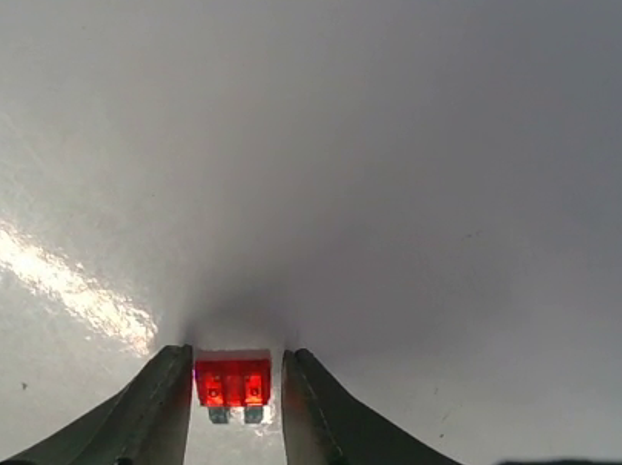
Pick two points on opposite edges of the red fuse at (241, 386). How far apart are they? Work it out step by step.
Actual size ≈ 1.8 cm
Edge pixels: (197, 386), (271, 386)
Apparent size = 271 - 197 = 74 px
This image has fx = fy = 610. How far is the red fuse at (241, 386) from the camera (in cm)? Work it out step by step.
Depth = focal length × actual size / apparent size = 610 × 1.8 / 74 = 14.8 cm
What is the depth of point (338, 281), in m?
0.143
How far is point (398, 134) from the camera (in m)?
0.129
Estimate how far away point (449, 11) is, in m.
0.119
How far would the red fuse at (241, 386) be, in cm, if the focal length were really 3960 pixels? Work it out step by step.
Depth = focal length × actual size / apparent size = 3960 × 1.8 / 74 = 96.3 cm
